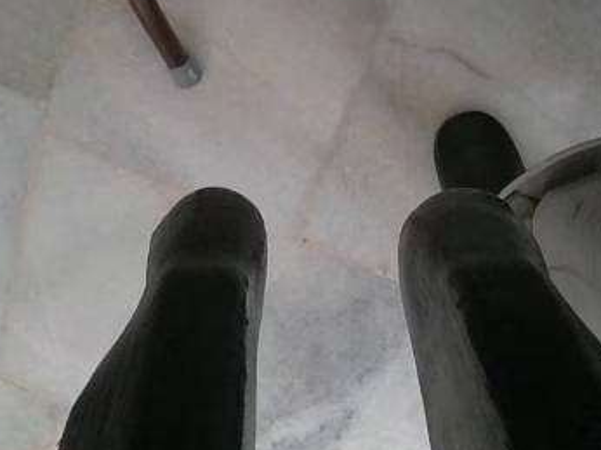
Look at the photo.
How far back from the point at (211, 311) is the point at (372, 171) along the optical axis in cm? The gap is 53.7 centimeters.
How far back from the point at (455, 330) is the point at (275, 431) along the optical axis in cm? The gap is 58.4 centimeters.
the depth at the point at (287, 388) in cm? Around 64.9 centimeters.
For this image, determine the depth of the point at (563, 19). [cm] 57.7 centimeters.
Tell me the distance from the viewpoint to the point at (396, 79). [cm] Its depth is about 59.5 centimeters.
How far do you reckon the point at (372, 171) is from the point at (275, 431) in cm? About 25.3 centimeters.
Can you estimate how far the point at (396, 79) is from the point at (455, 330) in cm? Close to 54.1 centimeters.
